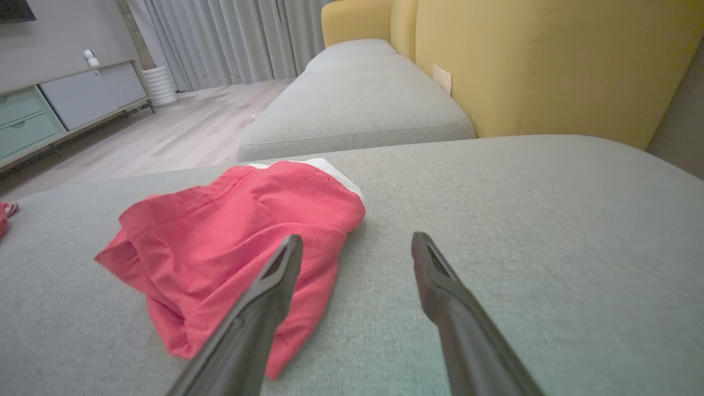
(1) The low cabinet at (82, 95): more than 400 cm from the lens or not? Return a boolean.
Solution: false
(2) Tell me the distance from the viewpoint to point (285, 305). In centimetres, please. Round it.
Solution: 9 cm
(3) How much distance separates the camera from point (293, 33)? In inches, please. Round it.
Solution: 123 in
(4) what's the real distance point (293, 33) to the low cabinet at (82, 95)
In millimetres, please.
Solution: 2205 mm
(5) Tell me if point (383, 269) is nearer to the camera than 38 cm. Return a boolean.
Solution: true
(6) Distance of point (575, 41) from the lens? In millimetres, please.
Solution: 408 mm
